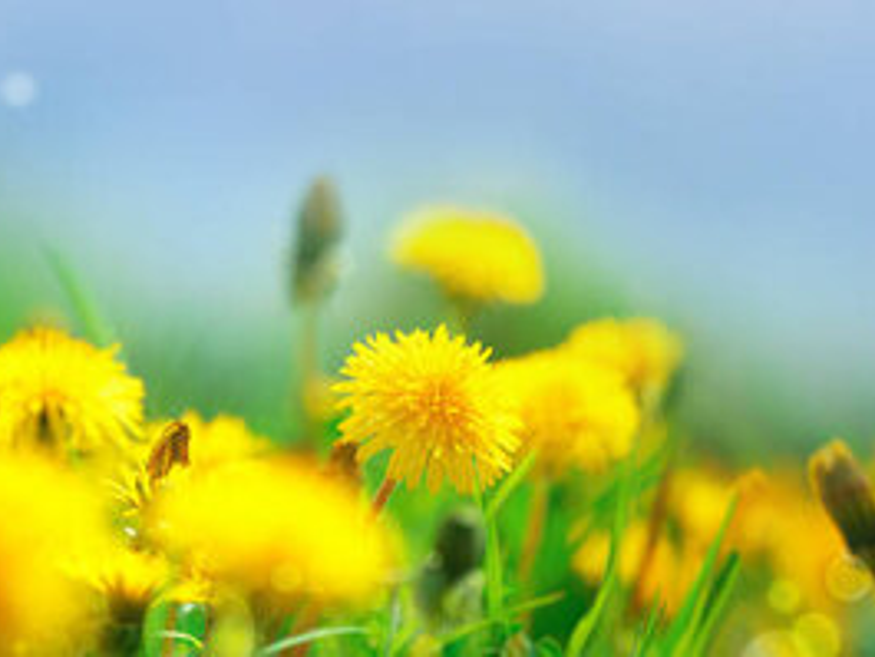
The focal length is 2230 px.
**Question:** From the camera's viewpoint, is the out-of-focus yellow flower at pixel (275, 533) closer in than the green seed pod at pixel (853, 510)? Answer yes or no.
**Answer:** yes

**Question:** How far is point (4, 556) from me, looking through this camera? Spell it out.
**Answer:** thirty-one centimetres

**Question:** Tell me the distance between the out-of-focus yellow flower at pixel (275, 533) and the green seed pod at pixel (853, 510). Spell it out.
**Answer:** fifteen centimetres

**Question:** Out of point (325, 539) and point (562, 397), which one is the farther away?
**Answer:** point (562, 397)

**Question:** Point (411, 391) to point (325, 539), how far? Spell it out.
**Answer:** four centimetres

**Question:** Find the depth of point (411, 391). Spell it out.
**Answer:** forty centimetres

